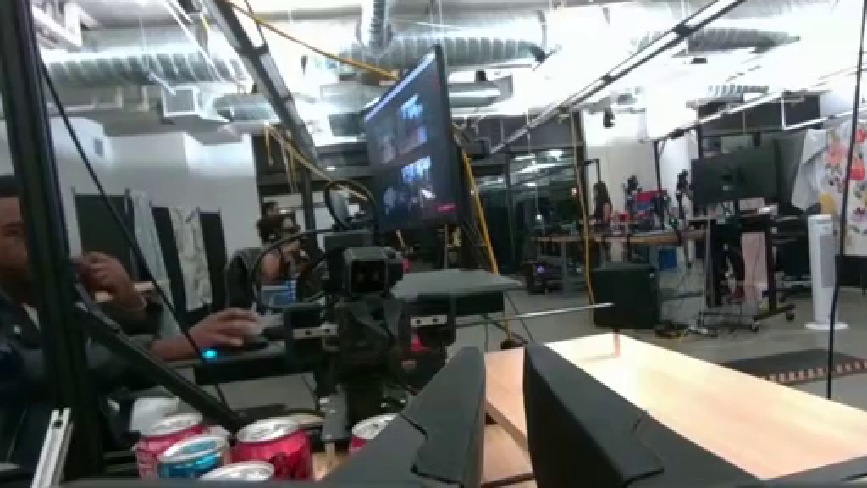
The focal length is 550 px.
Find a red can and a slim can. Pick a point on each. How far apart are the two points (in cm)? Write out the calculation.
Red can: pixel (275, 443), depth ≈ 46.1 cm
Slim can: pixel (198, 454), depth ≈ 41.6 cm
Difference in the image plane ≈ 4.4 cm
Depth difference = 46.1 - 41.6 = 4.5 cm
Straight-line distance = √(difference in the image plane² + depth difference²) = √(4.4² + 4.5²) = 6.3 cm
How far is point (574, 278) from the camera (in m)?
5.63
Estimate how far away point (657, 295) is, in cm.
461.5
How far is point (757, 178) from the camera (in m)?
3.83
